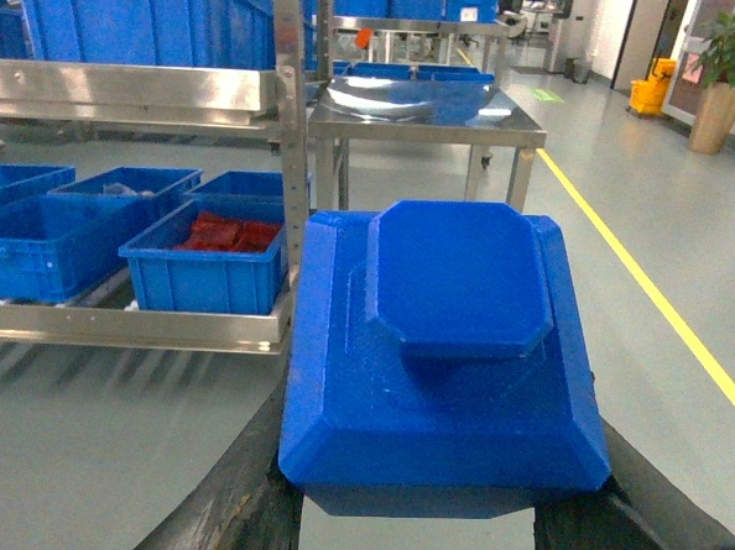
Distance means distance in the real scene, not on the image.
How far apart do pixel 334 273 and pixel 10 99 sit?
113.2 centimetres

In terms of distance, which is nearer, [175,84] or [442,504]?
[442,504]

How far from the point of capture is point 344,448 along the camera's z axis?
0.065 metres

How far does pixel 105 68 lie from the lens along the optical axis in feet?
2.958

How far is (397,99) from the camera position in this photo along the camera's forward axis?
140.4 cm

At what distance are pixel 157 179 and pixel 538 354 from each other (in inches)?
84.24

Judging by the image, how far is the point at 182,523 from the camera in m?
0.060

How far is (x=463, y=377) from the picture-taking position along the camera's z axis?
0.068m

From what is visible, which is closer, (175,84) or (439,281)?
(439,281)

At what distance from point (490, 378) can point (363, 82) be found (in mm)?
1680

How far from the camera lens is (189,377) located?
1545 mm

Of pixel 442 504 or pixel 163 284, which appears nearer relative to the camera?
pixel 442 504

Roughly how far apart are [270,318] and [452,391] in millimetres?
1164

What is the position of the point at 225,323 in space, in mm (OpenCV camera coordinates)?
(-340, 116, 1209)

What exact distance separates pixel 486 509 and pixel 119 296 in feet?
4.635

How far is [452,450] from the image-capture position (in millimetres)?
65

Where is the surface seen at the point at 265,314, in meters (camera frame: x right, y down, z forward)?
(-0.248, 0.097, 1.224)

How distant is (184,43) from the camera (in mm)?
896

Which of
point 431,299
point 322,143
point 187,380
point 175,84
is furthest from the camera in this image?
point 187,380

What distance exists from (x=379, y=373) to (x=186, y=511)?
0.097ft

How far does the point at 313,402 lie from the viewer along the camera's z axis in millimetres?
65

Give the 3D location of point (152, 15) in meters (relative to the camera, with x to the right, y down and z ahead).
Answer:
(-0.371, -0.451, 0.876)

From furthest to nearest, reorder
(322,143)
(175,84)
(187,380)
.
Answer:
(187,380) > (322,143) > (175,84)
